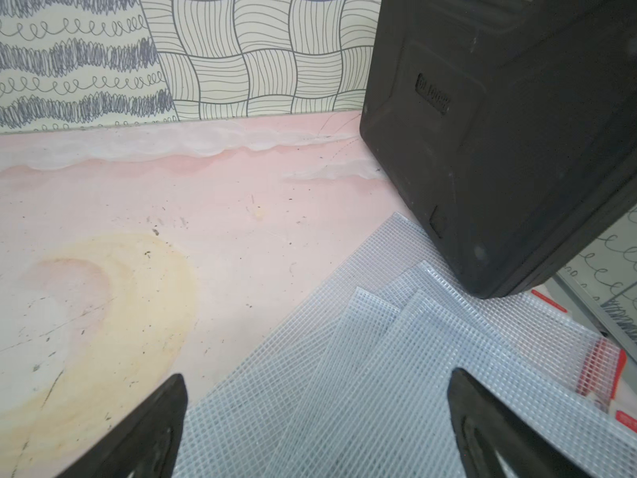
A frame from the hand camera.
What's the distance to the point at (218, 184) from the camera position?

29 centimeters

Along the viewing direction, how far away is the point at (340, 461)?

14 centimeters

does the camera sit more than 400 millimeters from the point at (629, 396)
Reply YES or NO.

NO

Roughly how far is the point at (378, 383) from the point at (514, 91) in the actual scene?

18 centimeters

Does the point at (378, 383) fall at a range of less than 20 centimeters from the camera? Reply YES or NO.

YES

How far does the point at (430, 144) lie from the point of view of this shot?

22 centimeters

